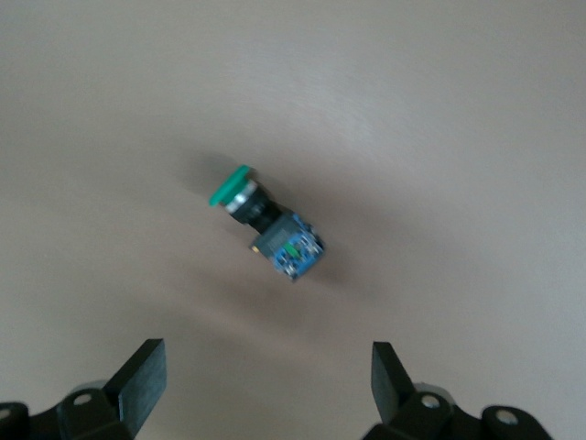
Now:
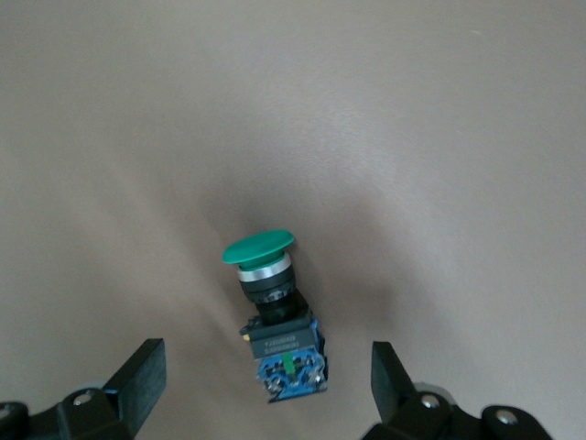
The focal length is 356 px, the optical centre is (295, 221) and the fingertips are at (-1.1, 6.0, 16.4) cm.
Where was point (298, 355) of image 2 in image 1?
[293, 240]
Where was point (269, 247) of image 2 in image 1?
[235, 180]
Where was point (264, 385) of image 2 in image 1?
[284, 273]
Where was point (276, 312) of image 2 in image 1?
[264, 221]
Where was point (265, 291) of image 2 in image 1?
[248, 211]
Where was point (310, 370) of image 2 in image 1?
[307, 245]
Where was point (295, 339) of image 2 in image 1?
[285, 231]
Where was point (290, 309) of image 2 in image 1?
[274, 215]
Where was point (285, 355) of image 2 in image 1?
[284, 244]
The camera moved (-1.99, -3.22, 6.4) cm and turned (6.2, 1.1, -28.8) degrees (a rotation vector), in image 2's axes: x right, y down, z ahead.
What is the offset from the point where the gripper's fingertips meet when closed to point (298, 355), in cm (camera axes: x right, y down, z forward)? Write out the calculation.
Match in image 1: (293, 240)
Lens distortion: small
Corrected for the turn = (293, 240) rotated by (-6.2, -1.1, 28.8) degrees = (268, 272)
Shift in y = 272 - 355 = -83 px
Pixels from centre = 272 - 221 = 51 px
Depth = (focal length * move down - pixels from centre * move ahead) / shift = (356 * (-3.22) - 51 * 6.4) / (-83) = (-1146.32 - 326.4) / (-83) = -1472.72 / (-83) = 17.7 cm
Right of the camera = (x - centre x) * depth / focal length = (298 - 295) * 17.7 / 356 = 0.1 cm
Down from the camera = (y - centre y) * depth / focal length = (355 - 221) * 17.7 / 356 = 6.7 cm
Offset = (right, down, depth) - fingertips = (0.1, 6.7, 17.7) - (-1.1, 6.0, 16.4) = (1.2, 0.7, 1.3) cm
Between the fingers? maybe
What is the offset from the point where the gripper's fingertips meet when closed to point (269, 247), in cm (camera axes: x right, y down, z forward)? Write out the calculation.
Match in image 1: (235, 180)
Lens distortion: small
Corrected for the turn = (235, 180) rotated by (-6.2, -1.1, 28.8) degrees = (246, 192)
Shift in y = 192 - 247 = -55 px
Pixels from centre = 192 - 221 = -29 px
Depth = (focal length * move down - pixels from centre * move ahead) / shift = (356 * (-3.22) - (-29) * 6.4) / (-55) = (-1146.32 - (-185.6)) / (-55) = -960.72 / (-55) = 17.5 cm
Right of the camera = (x - centre x) * depth / focal length = (269 - 295) * 17.5 / 356 = -1.3 cm
Down from the camera = (y - centre y) * depth / focal length = (247 - 221) * 17.5 / 356 = 1.3 cm
Offset = (right, down, depth) - fingertips = (-1.3, 1.3, 17.5) - (-1.1, 6.0, 16.4) = (-0.2, -4.7, 1.1) cm
Between the fingers? no
